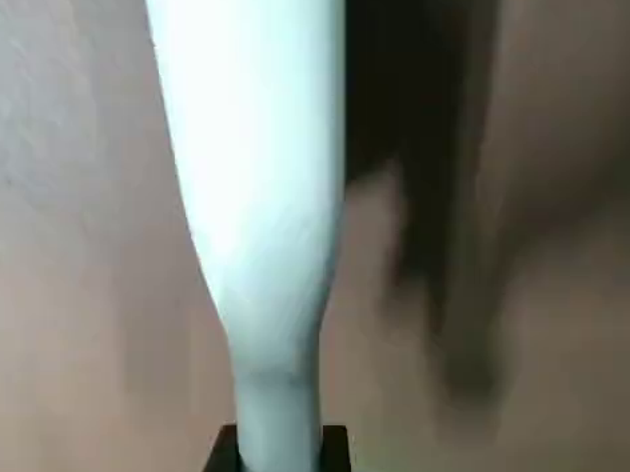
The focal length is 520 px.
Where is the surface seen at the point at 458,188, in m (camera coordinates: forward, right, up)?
(0.193, 0.053, 0.017)

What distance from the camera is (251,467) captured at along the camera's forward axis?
0.127m

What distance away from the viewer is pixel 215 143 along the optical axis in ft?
0.325

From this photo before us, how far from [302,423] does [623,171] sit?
150 millimetres

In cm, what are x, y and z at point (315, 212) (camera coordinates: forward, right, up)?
(10.6, 0.0, 0.5)

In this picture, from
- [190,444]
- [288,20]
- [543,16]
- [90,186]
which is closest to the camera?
[288,20]

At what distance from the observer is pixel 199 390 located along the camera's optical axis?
0.789 ft

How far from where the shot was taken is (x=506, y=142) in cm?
18.5

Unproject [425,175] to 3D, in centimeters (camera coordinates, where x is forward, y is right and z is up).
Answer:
(19.2, 4.0, 2.2)

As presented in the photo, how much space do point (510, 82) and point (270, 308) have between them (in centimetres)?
12.0

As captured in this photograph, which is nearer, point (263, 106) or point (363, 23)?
point (263, 106)

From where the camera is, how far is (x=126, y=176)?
19.3 centimetres

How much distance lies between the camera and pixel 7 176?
0.195 meters

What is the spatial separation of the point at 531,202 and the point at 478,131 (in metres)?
0.036

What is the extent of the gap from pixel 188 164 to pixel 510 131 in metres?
0.125

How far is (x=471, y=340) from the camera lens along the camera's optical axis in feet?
0.737

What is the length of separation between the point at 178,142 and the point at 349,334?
0.463ft

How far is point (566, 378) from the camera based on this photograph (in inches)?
9.18

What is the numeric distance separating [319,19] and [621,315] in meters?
0.192

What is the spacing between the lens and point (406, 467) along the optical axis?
0.262 metres

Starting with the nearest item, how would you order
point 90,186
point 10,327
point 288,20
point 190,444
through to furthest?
point 288,20 → point 90,186 → point 10,327 → point 190,444

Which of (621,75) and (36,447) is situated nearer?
(621,75)

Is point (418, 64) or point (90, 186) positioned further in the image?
point (90, 186)
